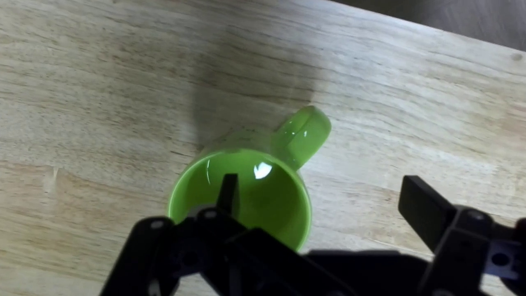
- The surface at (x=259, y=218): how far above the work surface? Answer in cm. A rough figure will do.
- About 3cm
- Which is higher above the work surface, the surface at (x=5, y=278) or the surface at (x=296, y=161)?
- The surface at (x=296, y=161)
